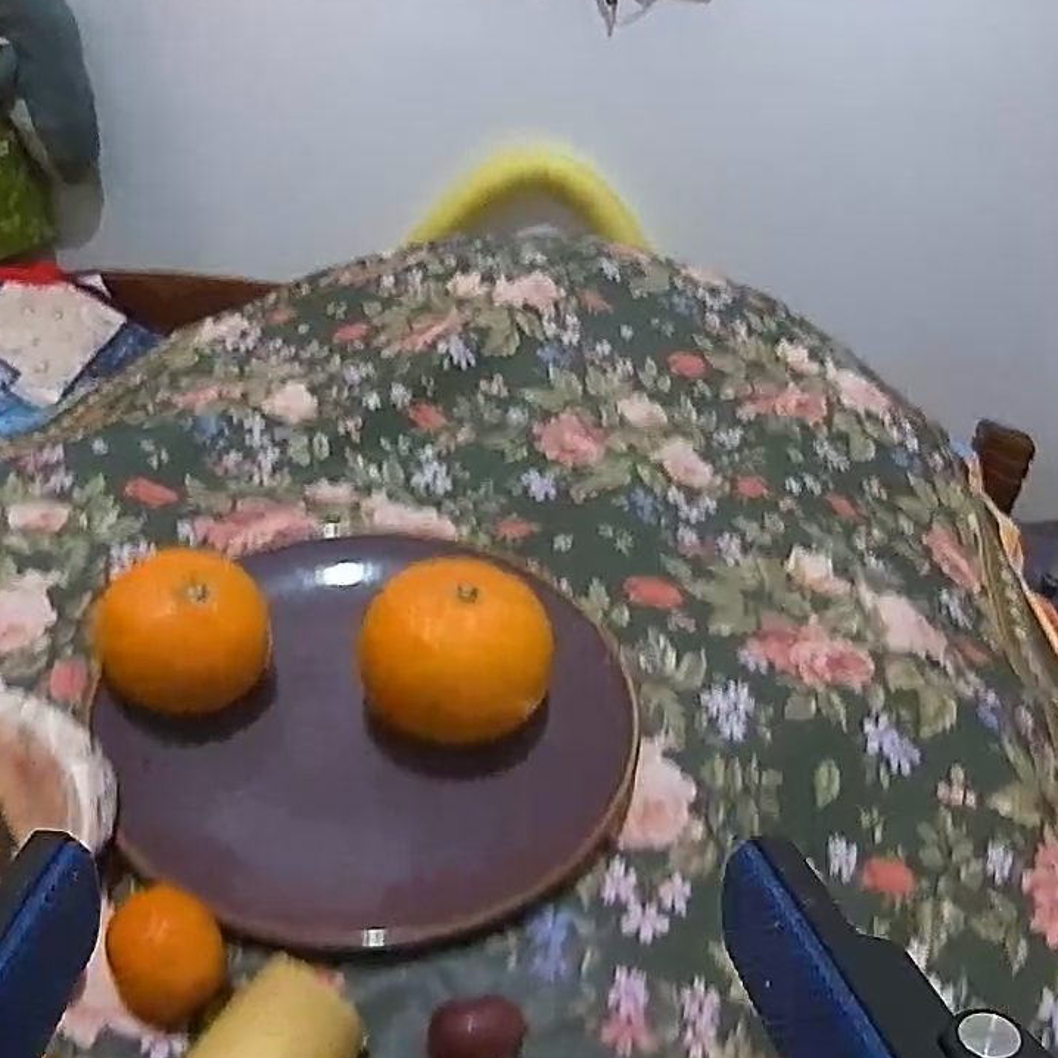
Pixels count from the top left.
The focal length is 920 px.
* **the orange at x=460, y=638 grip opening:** 64mm
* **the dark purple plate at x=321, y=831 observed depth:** 292mm
